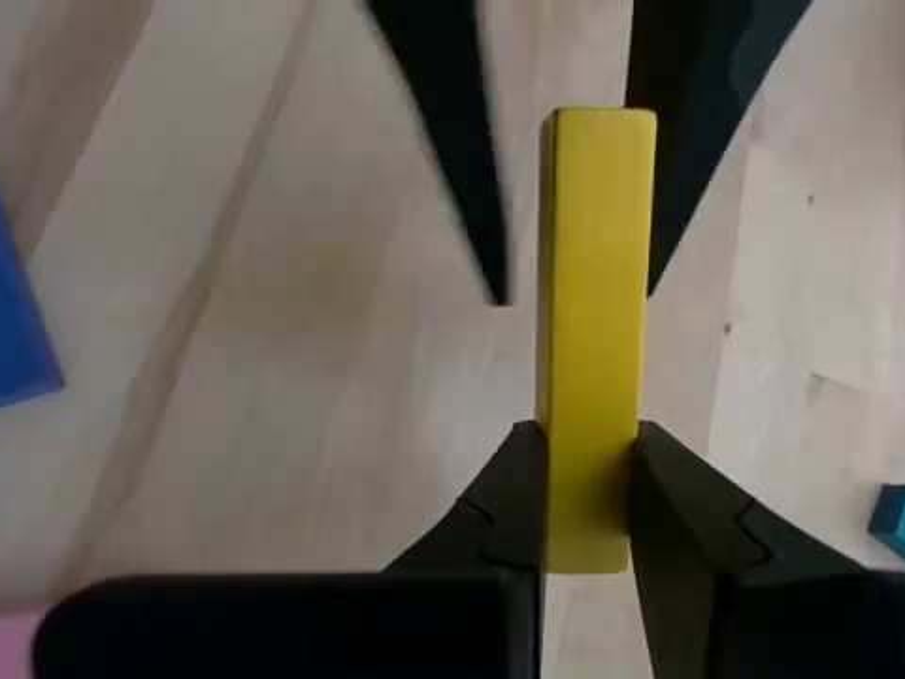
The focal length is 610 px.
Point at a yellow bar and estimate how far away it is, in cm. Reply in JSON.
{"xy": [596, 149], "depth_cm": 8.9}
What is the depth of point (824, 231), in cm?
28.8
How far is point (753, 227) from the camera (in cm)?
27.3
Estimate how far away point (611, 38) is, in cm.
26.5
